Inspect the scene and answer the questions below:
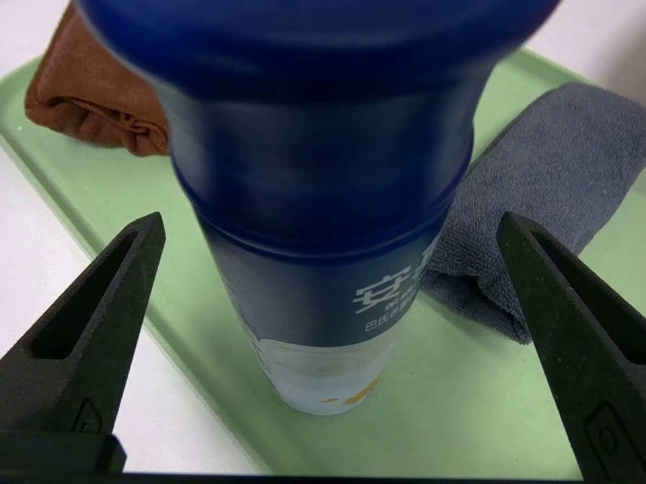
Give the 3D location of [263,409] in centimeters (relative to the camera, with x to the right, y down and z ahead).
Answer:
(-2.6, 7.2, 18.7)

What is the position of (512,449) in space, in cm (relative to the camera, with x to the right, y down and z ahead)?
(7.6, 8.4, 18.1)

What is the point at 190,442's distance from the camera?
181 mm

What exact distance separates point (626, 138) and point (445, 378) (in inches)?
5.18

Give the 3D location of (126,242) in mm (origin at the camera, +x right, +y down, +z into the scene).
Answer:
(-47, 0, 100)

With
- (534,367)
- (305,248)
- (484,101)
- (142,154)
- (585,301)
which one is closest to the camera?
(305,248)

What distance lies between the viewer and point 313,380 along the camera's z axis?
0.390ft

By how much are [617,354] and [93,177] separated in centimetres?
25.8

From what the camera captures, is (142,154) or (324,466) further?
(142,154)

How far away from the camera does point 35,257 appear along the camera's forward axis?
22.4 cm

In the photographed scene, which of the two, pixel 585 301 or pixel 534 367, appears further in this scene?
pixel 534 367

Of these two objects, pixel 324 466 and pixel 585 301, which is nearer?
pixel 585 301

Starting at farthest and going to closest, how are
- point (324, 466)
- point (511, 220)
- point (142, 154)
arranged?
point (142, 154), point (324, 466), point (511, 220)

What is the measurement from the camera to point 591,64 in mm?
297

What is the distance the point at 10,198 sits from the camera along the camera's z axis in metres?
0.242

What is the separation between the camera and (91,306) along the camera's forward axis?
85 millimetres

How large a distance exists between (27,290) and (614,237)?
30.0cm

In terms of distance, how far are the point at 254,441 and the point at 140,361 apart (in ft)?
0.214

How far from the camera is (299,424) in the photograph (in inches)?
7.27

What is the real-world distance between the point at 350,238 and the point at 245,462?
0.499 feet

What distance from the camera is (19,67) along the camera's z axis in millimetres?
281

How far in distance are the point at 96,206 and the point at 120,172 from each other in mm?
25

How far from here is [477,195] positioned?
0.182 meters
